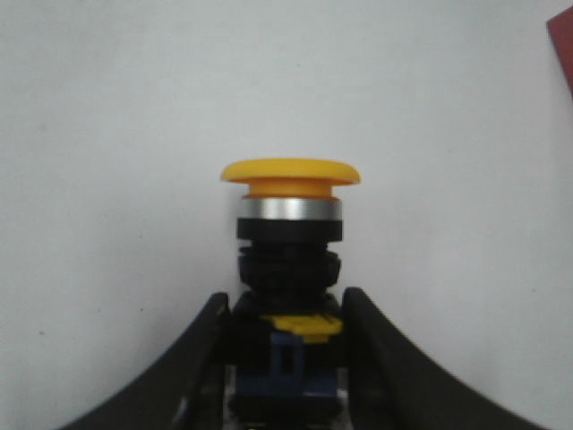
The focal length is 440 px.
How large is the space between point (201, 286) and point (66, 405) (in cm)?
5.8

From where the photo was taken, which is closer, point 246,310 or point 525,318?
point 246,310

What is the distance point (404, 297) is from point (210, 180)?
0.083 m

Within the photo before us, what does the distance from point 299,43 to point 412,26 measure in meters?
0.044

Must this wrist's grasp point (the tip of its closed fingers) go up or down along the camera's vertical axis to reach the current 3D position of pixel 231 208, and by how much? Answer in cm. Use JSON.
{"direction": "up", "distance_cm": 3.1}

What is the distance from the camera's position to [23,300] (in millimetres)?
146

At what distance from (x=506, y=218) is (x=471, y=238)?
0.054 ft

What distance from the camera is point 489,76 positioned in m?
0.171

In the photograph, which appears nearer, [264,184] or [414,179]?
[264,184]

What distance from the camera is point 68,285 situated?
0.148 metres

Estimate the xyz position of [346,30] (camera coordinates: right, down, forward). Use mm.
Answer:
(23, -64, 164)

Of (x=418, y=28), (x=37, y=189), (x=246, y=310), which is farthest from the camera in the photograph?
(x=418, y=28)

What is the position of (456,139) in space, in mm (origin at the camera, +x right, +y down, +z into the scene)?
(66, -25, 169)

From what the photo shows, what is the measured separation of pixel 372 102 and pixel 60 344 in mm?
137

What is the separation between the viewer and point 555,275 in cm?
17.3

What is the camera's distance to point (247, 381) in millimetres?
74

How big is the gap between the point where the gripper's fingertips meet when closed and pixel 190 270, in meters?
0.052

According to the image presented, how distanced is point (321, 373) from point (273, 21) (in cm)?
12.5

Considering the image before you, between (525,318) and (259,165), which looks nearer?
(259,165)

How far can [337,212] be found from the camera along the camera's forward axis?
11.4 cm

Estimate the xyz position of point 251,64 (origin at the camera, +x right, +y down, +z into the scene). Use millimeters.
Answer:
(-12, -50, 158)

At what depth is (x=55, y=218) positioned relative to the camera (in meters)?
0.148

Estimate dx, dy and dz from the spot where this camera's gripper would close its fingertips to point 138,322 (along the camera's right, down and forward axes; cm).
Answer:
(-5.3, 0.8, 3.5)

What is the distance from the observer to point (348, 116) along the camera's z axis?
163 mm

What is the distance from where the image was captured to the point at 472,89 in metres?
0.170

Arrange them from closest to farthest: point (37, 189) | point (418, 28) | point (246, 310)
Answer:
point (246, 310), point (37, 189), point (418, 28)

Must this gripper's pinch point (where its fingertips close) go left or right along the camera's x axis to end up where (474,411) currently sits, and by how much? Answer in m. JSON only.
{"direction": "right", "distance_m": 0.024}
